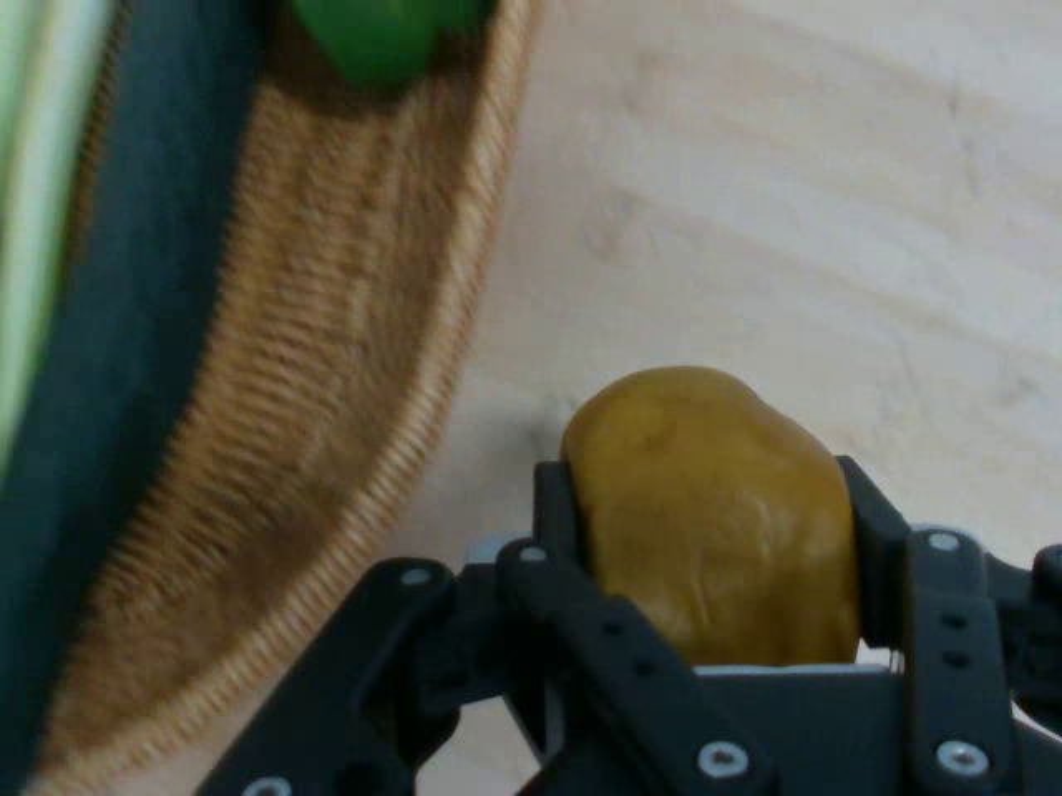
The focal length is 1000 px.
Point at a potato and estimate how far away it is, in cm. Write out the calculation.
Pixel: (712, 506)
Endpoints: (584, 522), (852, 510)
Apparent size = sqrt((852 - 584)^2 + (522 - 510)^2) = 268 px
True size ≈ 4.5 cm
Depth = focal length * true size / apparent size = 1000 * 4.5 / 268 = 16.8 cm
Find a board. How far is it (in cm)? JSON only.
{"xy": [828, 198], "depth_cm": 31.9}
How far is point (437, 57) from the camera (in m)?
0.30
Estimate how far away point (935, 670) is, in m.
0.11
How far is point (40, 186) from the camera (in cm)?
28.1
